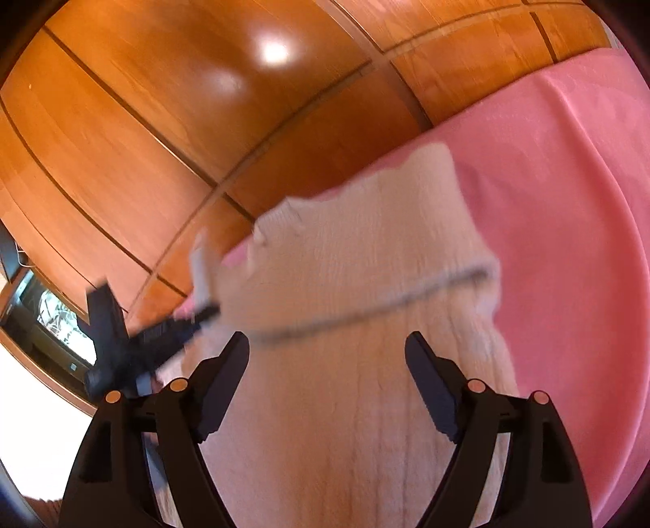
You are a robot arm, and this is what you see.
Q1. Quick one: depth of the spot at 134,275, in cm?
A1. ~60.4cm

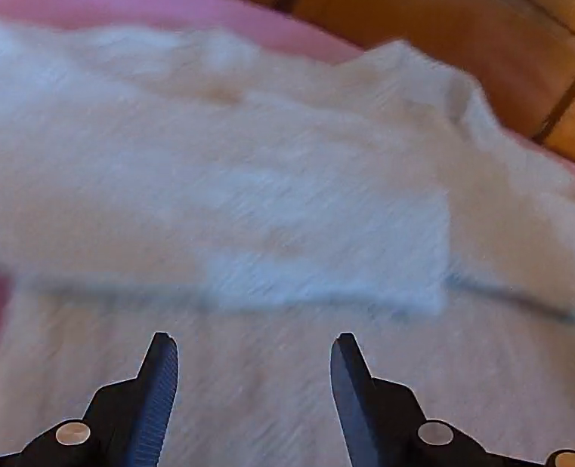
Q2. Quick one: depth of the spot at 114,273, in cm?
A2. ~15.2cm

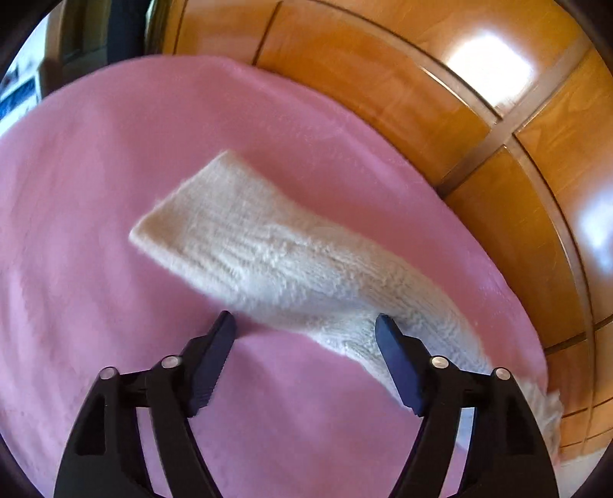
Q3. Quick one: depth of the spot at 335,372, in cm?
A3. ~11.9cm

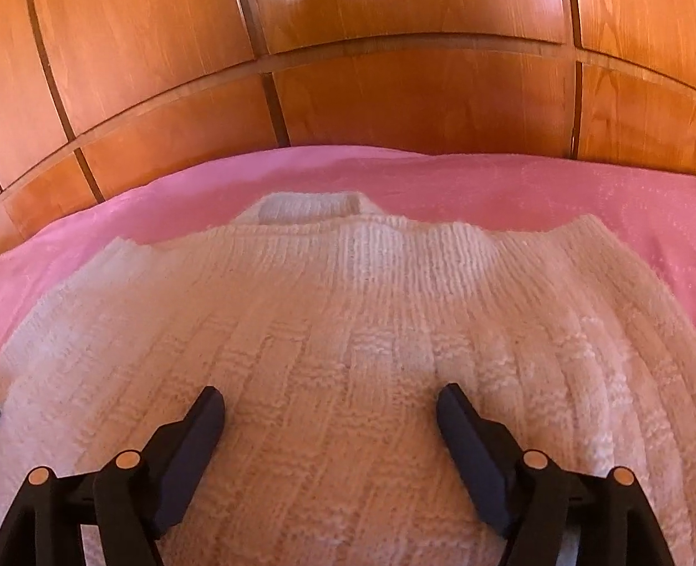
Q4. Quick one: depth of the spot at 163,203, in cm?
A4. ~39.6cm

